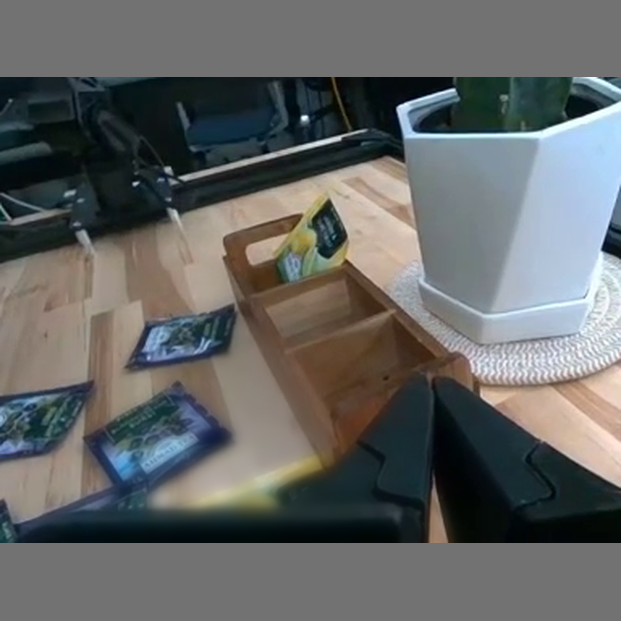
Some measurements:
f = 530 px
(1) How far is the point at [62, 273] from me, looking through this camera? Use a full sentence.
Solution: From the look of it, the point at [62, 273] is 604 millimeters from the camera.
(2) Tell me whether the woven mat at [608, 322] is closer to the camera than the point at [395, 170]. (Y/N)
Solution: Y.
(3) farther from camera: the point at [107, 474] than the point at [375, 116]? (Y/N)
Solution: N.
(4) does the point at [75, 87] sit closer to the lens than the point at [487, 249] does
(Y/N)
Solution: N.
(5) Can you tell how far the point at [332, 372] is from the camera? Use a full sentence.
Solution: The image puts the point at [332, 372] at a depth of 311 millimeters.
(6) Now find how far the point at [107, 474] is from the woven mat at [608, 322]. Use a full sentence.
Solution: The distance of the woven mat at [608, 322] from the point at [107, 474] is about 321 millimeters.
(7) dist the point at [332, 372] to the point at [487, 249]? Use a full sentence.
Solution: Going straight from the point at [332, 372] to the point at [487, 249] covers 115 millimeters.
